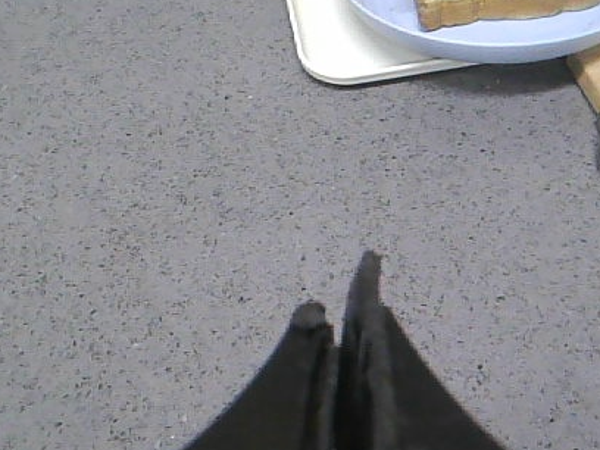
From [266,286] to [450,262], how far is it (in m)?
0.101

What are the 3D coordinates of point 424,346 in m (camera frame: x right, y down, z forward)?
(0.062, 0.061, 0.360)

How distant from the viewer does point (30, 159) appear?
0.470m

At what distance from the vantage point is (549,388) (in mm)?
340

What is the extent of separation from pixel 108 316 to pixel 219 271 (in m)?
0.062

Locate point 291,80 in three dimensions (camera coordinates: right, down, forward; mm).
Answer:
(-6, -100, 494)

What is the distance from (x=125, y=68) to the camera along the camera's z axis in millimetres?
518

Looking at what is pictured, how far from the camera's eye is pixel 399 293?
381 mm

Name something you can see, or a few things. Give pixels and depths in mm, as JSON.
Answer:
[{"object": "tray", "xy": [321, 34], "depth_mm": 517}, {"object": "grey speckled countertop", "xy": [100, 194], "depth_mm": 446}]

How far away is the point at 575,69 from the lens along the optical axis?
459mm

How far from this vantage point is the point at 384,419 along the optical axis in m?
0.083

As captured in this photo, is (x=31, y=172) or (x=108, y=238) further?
(x=31, y=172)

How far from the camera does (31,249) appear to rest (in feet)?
1.393

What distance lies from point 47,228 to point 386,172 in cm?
20.1

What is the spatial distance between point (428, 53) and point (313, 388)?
1.289ft

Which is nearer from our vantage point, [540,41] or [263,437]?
[263,437]

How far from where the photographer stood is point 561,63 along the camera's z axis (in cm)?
47.8
